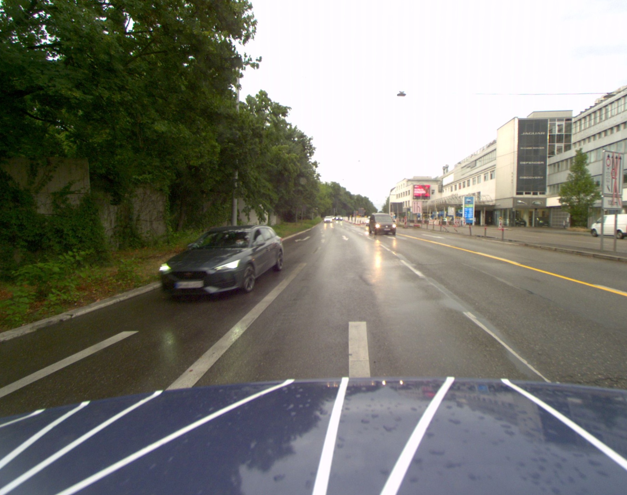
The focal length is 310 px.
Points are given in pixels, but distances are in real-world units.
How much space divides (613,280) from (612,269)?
2.06 metres

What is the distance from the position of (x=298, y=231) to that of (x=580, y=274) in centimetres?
2690

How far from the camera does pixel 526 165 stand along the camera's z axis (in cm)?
4892

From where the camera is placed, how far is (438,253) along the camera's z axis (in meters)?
12.6

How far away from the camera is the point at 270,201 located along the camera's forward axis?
27.3 m

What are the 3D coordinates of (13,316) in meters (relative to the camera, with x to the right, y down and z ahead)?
(-4.82, 1.09, 5.75)

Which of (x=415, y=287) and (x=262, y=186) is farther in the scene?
(x=262, y=186)

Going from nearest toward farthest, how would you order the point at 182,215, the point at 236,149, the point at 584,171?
the point at 236,149 < the point at 182,215 < the point at 584,171

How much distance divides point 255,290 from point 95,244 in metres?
5.18

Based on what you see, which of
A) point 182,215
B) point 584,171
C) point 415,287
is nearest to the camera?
point 415,287

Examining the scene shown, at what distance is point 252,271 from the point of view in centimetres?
730

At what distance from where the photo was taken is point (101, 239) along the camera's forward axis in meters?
9.60

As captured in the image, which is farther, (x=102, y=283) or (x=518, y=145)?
(x=518, y=145)

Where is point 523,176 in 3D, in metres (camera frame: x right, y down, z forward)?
(36.42, -12.17, 49.21)

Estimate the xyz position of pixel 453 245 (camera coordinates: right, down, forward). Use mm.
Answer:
(7561, -139, 16007)

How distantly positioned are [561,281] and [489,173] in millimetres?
65372

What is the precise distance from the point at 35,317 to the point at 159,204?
28.4 ft

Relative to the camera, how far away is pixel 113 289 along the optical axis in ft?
25.9

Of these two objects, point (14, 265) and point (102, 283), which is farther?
point (14, 265)

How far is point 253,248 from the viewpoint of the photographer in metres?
8.27

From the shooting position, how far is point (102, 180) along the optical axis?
41.1 feet

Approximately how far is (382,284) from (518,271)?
4.21m

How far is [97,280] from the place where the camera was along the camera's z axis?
838cm
